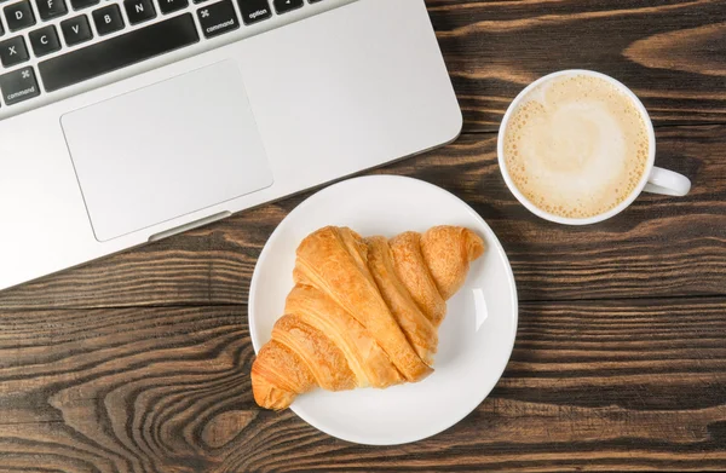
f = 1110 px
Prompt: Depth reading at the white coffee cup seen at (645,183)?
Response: 23.9 inches

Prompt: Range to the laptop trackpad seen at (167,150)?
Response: 24.5 inches

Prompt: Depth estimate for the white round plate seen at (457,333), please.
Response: 24.9 inches

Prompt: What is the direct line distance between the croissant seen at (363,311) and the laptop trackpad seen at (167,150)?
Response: 5.7 inches

